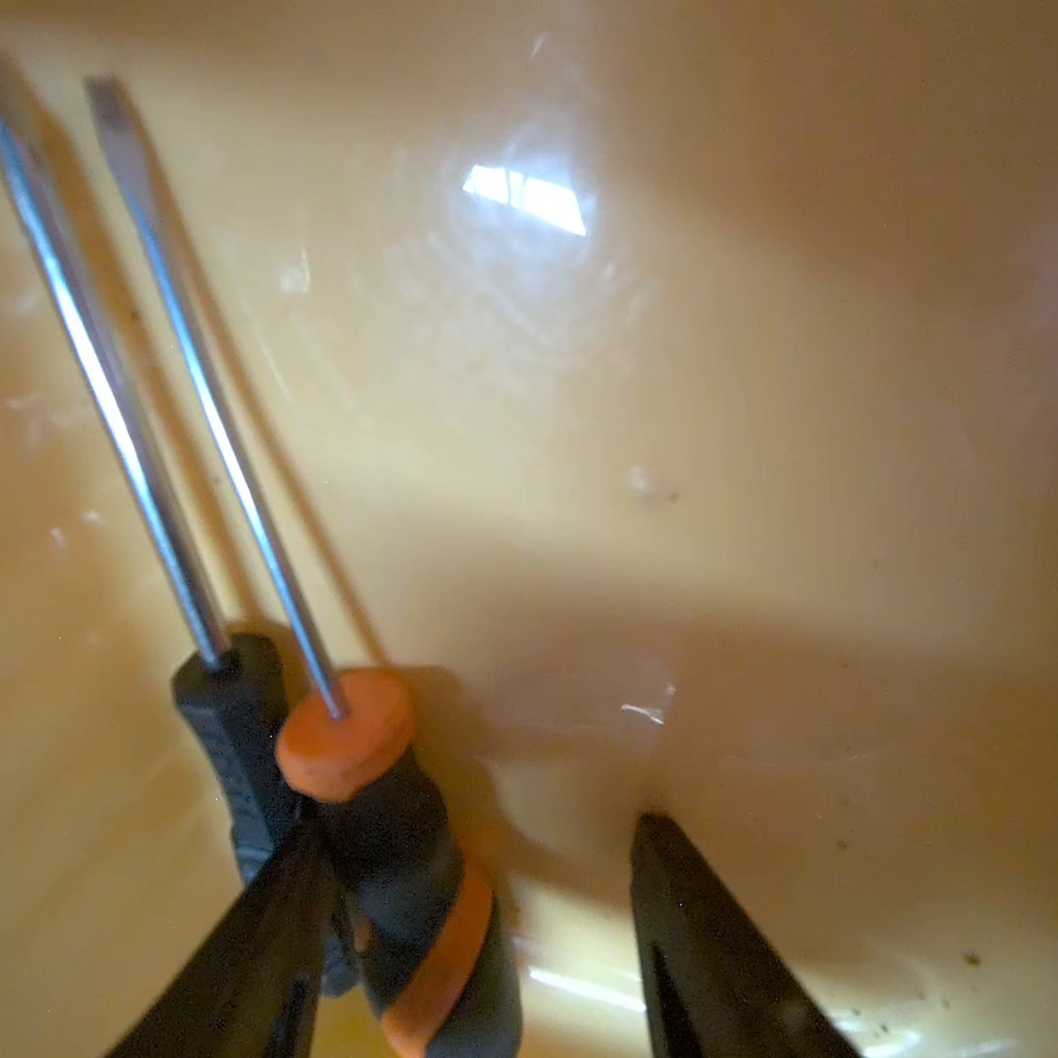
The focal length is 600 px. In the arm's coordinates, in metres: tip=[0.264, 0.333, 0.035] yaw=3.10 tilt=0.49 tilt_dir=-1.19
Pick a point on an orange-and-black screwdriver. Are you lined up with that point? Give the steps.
Orange-and-black screwdriver: pixel (411, 880)
Going straight down, the gripper lands at: (490, 842)
Offset right in the picture: about -0.009 m
Offset up in the picture: about 0.001 m
Picture right, in the arm's axes = (cos(yaw), sin(yaw)) = (cos(3.10), sin(3.10)) = (-0.999, 0.042)
Picture up, in the arm's axes = (-sin(yaw), cos(yaw)) = (-0.042, -0.999)
Move = offset right * picture right + offset up * picture up = -0.009 * (-0.999, 0.042) + 0.001 * (-0.042, -0.999) = (0.009, -0.001) m
Target = tip + move = (0.264, 0.333) + (0.009, -0.001) = (0.273, 0.332) m
Length of the move = sqrt(0.009^2 + (-0.001)^2) = 0.009 m
Lined up (within 0.02 m)? 0.009 < 0.02, so yes
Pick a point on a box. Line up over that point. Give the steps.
Box: pixel (792, 385)
Going straight down, the gripper lands at: (490, 842)
Offset right in the picture: about 0.038 m
Offset up in the picture: about 0.065 m
Picture right, in the arm's axes = (cos(yaw), sin(yaw)) = (cos(3.10), sin(3.10)) = (-0.999, 0.042)
Picture up, in the arm's axes = (-sin(yaw), cos(yaw)) = (-0.042, -0.999)
Move = offset right * picture right + offset up * picture up = 0.038 * (-0.999, 0.042) + 0.065 * (-0.042, -0.999) = (-0.041, -0.063) m
Target = tip + move = (0.264, 0.333) + (-0.041, -0.063) = (0.223, 0.270) m
Length of the move = sqrt((-0.041)^2 + (-0.063)^2) = 0.075 m
Lined up before the move (within 0.02 m)? 0.075 >= 0.02, so no
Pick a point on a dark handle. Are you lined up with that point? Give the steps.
Dark handle: pixel (236, 723)
Going straight down, the gripper lands at: (490, 842)
Offset right in the picture: about -0.035 m
Offset up in the picture: about 0.023 m
Picture right, in the arm's axes = (cos(yaw), sin(yaw)) = (cos(3.10), sin(3.10)) = (-0.999, 0.042)
Picture up, in the arm's axes = (-sin(yaw), cos(yaw)) = (-0.042, -0.999)
Move = offset right * picture right + offset up * picture up = -0.035 * (-0.999, 0.042) + 0.023 * (-0.042, -0.999) = (0.034, -0.024) m
Target = tip + move = (0.264, 0.333) + (0.034, -0.024) = (0.298, 0.309) m
Length of the move = sqrt(0.034^2 + (-0.024)^2) = 0.042 m
Lined up (within 0.02 m)? 0.042 >= 0.02, so no
